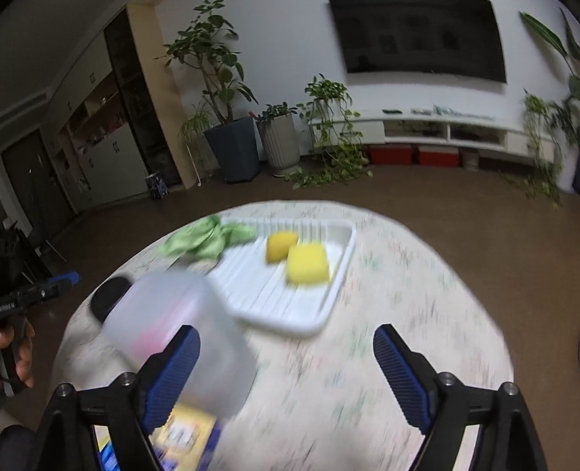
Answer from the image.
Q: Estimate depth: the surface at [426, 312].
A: 25.2 centimeters
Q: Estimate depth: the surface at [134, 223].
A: 211.1 centimeters
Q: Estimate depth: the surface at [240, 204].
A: 179.2 centimeters
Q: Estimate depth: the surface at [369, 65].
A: 153.7 centimeters
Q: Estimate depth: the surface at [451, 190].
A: 134.5 centimeters
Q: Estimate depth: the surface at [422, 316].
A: 24.9 centimeters
